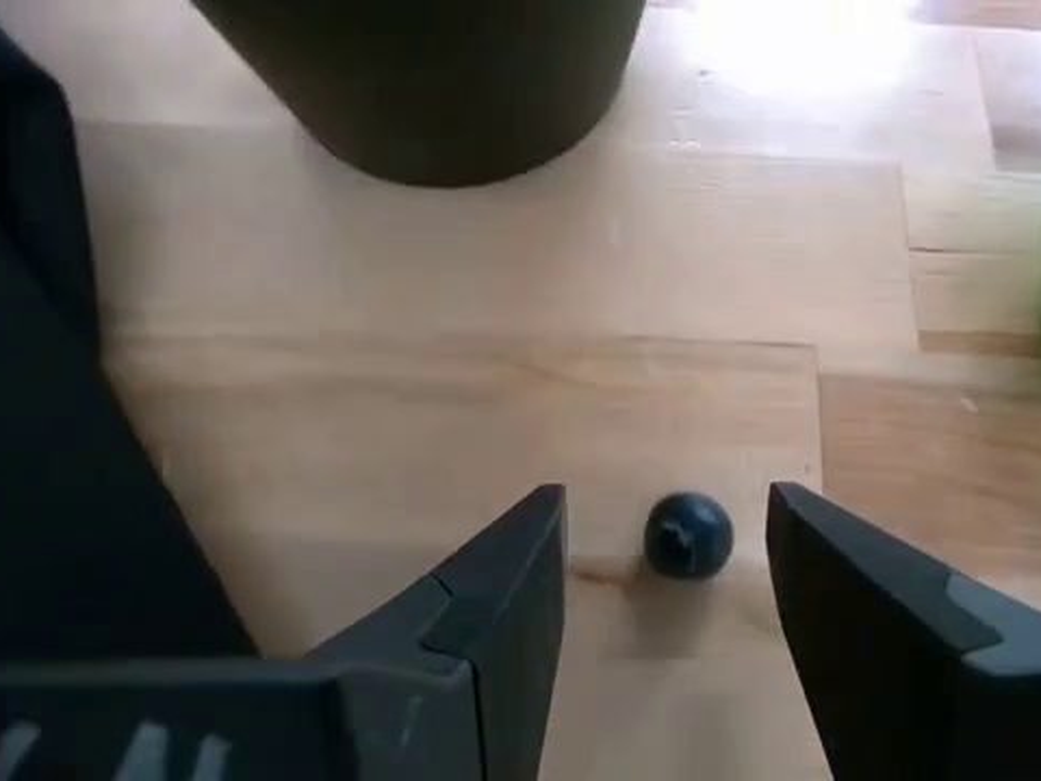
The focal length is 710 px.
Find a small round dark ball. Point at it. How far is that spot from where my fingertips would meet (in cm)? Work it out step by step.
Where the fingertips would meet: at (677, 512), depth ~ 10.9 cm
Small round dark ball: at (690, 534), depth ~ 11.8 cm
Ahead = object depth - fingertip depth = 11.8 - 10.9 = 0.9 cm
Right of the fingertips ~ 0.3 cm
Down from the fingertips ~ 0.5 cm
Total distance = sqrt(ahead**2 + right**2 + down**2) = sqrt(0.9**2 + 0.3**2 + 0.5**2) = 1.1 cm
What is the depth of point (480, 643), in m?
0.061
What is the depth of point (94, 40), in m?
0.168
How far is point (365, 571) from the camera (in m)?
0.126
